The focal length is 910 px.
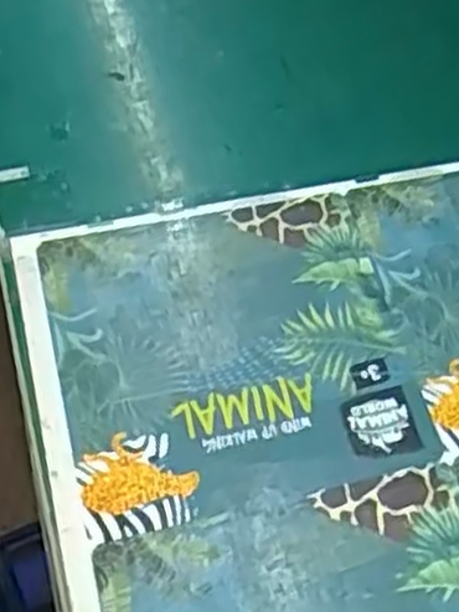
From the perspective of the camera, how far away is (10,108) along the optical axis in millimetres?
454

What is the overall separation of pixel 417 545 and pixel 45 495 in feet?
0.472

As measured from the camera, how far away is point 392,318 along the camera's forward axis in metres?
0.394

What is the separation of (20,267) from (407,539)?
0.656 feet

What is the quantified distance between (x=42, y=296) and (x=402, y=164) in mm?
184

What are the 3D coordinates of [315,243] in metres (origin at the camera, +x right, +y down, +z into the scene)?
(0.040, -0.028, 0.414)

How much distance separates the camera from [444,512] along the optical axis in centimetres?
34.9

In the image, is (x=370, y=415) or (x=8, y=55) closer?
(x=370, y=415)

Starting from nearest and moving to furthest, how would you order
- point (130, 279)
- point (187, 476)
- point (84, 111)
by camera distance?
point (187, 476) → point (130, 279) → point (84, 111)

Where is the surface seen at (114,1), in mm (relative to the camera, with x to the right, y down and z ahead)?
(-61, -163, 491)

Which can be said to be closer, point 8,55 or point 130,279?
point 130,279

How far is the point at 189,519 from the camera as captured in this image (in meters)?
0.345

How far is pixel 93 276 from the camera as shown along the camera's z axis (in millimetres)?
400

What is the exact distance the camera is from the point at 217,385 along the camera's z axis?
1.224 feet

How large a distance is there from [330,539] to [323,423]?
48mm

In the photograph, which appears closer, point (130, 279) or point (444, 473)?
point (444, 473)

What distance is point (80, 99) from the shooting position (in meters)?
0.451

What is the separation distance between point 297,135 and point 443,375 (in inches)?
5.52

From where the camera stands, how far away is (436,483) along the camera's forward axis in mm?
355

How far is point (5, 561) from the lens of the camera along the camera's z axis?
32.23 inches

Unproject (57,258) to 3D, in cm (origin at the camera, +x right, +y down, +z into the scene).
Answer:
(-7.6, -2.1, 40.6)

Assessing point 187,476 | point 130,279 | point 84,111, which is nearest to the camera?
point 187,476

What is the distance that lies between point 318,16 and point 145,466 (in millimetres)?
269
